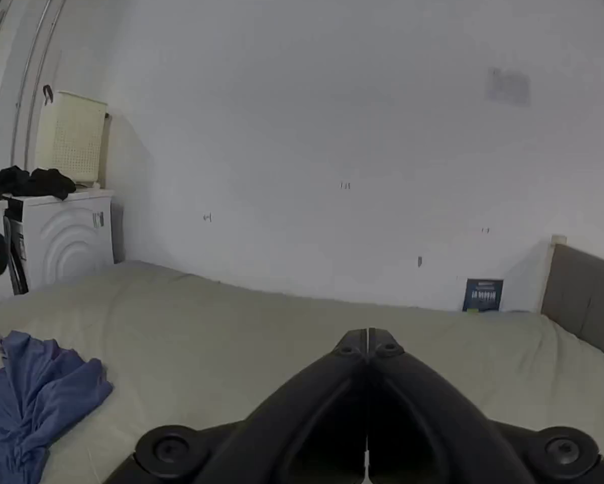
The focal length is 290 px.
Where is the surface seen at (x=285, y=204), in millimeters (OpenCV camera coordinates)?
(-72, -160, 1231)

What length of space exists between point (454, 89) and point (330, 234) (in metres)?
0.816

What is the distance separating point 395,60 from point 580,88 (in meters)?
0.928

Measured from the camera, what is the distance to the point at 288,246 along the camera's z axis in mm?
1259

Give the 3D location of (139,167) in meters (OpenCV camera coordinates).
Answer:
(-0.930, -0.376, 1.431)

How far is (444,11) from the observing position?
34.27 inches

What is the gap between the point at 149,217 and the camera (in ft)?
4.770

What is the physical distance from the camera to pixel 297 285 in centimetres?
127.8

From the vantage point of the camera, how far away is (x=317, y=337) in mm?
877

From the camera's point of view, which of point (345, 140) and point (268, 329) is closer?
point (268, 329)

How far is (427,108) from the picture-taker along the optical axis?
99.8cm

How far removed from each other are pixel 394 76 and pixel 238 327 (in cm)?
112.6

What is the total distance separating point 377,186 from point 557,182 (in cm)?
83.1

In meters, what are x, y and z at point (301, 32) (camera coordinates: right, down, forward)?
(-0.049, -0.932, 1.069)

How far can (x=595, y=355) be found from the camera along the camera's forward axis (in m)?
0.498

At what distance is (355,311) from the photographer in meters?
1.077

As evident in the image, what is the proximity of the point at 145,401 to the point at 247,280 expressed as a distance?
84.3 cm

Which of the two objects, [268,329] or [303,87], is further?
[303,87]

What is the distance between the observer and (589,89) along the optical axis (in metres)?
0.718

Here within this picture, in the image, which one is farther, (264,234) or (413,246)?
(264,234)

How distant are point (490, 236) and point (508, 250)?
0.113 meters
